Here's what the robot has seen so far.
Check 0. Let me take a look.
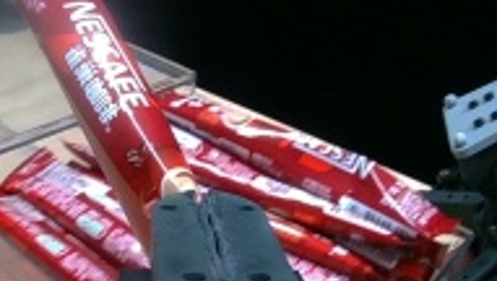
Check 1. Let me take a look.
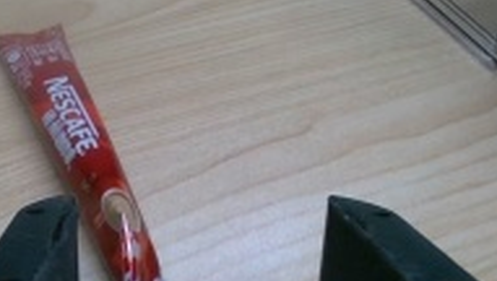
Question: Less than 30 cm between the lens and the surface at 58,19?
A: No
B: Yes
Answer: B: Yes

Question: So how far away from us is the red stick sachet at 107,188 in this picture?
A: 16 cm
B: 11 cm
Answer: A: 16 cm

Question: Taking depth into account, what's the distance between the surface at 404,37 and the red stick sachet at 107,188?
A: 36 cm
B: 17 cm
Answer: B: 17 cm

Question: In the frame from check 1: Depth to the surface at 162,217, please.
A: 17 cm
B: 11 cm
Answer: A: 17 cm

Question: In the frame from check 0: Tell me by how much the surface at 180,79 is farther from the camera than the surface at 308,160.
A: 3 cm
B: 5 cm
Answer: B: 5 cm

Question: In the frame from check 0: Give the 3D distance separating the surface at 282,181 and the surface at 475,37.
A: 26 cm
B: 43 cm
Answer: B: 43 cm

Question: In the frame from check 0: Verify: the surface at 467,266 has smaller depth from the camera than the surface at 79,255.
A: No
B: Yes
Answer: A: No

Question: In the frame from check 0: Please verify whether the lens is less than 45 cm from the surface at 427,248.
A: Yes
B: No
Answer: A: Yes

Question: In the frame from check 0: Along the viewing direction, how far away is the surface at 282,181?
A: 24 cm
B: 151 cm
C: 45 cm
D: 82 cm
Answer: A: 24 cm

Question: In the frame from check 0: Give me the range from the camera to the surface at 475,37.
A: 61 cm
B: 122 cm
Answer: A: 61 cm

